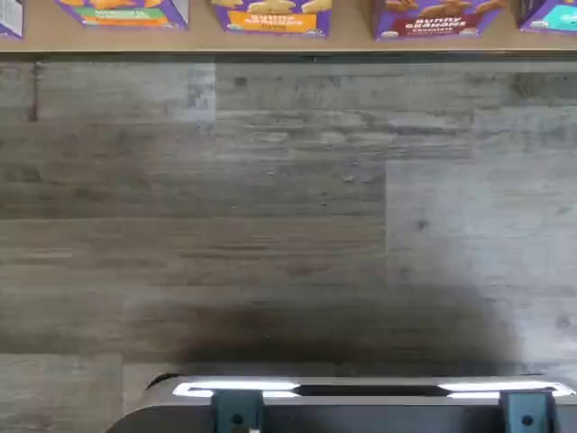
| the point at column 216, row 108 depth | 80 centimetres |
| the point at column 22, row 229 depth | 80 centimetres |
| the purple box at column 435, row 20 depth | 65 centimetres |
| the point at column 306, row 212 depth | 79 centimetres |
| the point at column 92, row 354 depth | 80 centimetres |
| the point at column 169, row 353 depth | 80 centimetres |
